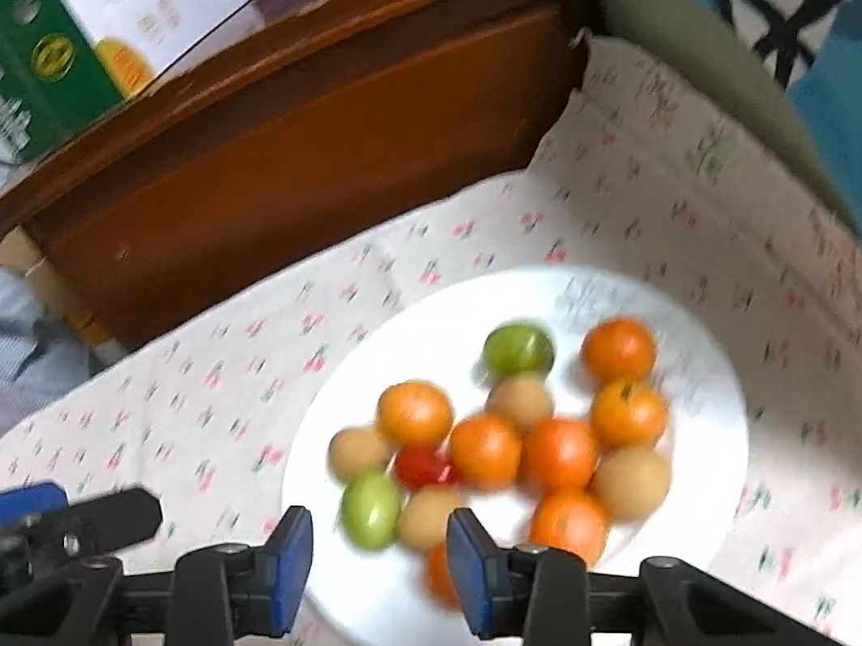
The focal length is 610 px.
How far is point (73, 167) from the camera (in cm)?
37.2
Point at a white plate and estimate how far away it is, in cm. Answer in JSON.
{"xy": [371, 597], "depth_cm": 22.8}
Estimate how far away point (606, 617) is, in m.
0.088
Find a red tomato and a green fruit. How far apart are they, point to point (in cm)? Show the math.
Red tomato: at (421, 465), depth ≈ 24.8 cm
Green fruit: at (371, 498), depth ≈ 23.8 cm
Difference in the image plane ≈ 2.4 cm
Depth difference = 24.8 - 23.8 = 1.0 cm
Total distance = sqrt(difference in the image plane^2 + depth difference^2) = sqrt(2.4^2 + 1.0^2) = 2.6 cm
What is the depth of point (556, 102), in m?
0.366
